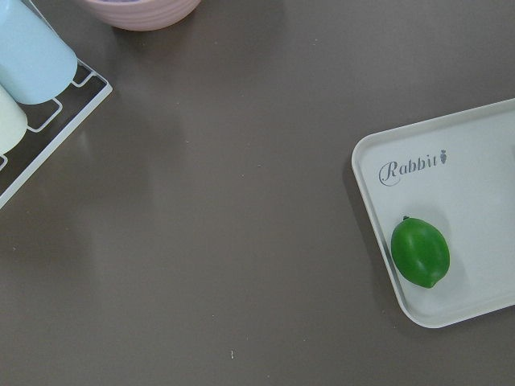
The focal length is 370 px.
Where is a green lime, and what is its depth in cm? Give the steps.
Location: (420, 251)
Edges: (400, 271), (439, 231)
Apparent size = √((439 − 400)² + (271 − 231)²) = 56 px
Physical size ≈ 5.7 cm
Depth = focal length × physical size / apparent size = 370 × 5.7 / 56 = 37.7 cm
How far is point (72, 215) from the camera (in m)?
0.423
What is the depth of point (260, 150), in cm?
44.4
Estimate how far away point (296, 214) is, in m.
0.426
